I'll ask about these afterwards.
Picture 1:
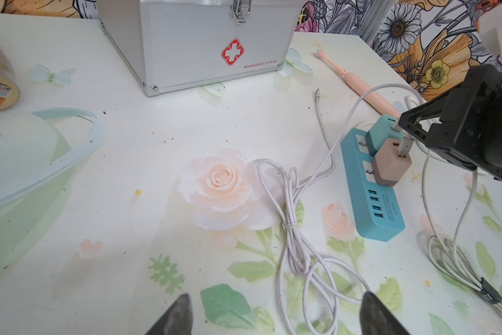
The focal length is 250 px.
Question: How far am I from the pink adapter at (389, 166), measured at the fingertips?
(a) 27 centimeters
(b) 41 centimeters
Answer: (a)

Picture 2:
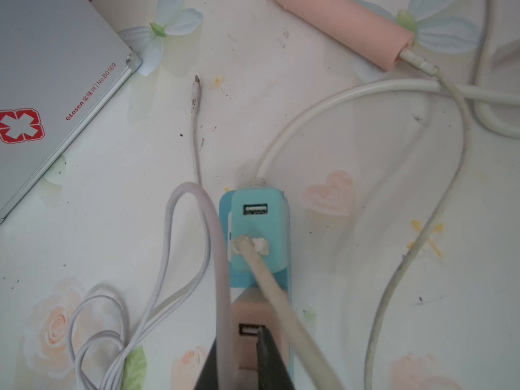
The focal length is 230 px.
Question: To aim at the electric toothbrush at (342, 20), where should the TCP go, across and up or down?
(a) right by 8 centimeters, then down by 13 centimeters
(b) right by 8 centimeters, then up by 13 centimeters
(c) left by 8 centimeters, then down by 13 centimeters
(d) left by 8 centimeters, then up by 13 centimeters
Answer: (b)

